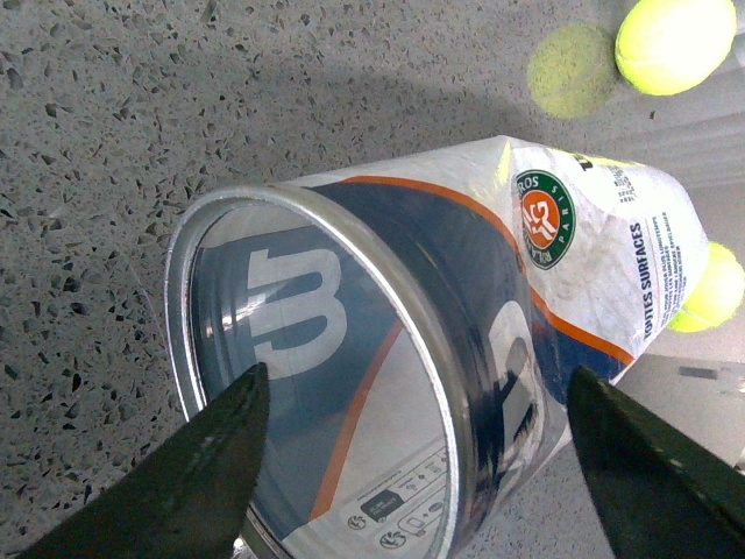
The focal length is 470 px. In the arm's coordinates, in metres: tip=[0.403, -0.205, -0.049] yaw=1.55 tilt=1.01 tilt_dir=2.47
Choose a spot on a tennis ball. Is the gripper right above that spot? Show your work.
Tennis ball: at (671, 41)
Going straight down, the gripper lands at: (412, 384)
Error right in the picture ≈ 0.227 m
Error up in the picture ≈ 0.215 m
Picture right, in the arm's axes = (cos(yaw), sin(yaw)) = (cos(1.55), sin(1.55)) = (0.021, 1.000)
Picture up, in the arm's axes = (-sin(yaw), cos(yaw)) = (-1.000, 0.021)
Move = error right * picture right + error up * picture up = 0.227 * (0.021, 1.000) + 0.215 * (-1.000, 0.021) = (-0.210, 0.232) m
Target = tip + move = (0.403, -0.205) + (-0.210, 0.232) = (0.193, 0.027) m
Distance to move = sqrt((-0.210)^2 + 0.232^2) = 0.313 m
Lined up (within 0.02 m)? 0.313 >= 0.02, so no
